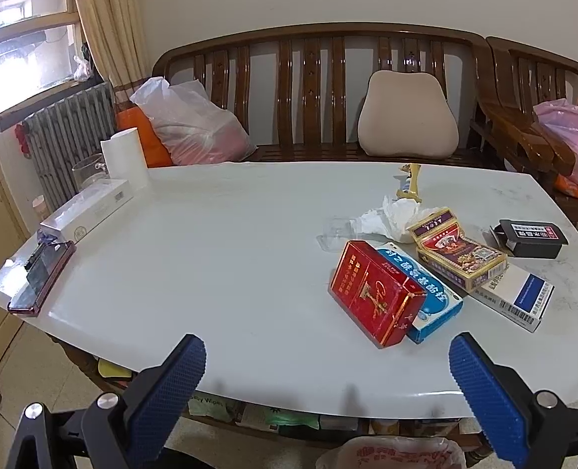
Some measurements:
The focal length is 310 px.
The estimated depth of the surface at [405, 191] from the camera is 424 mm.
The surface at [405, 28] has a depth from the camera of 1083 mm.
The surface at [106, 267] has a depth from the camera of 396 mm.
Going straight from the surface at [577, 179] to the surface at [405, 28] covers 971 mm.
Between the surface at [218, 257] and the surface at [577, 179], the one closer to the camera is the surface at [218, 257].
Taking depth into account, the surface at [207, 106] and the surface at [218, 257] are 994 mm apart.
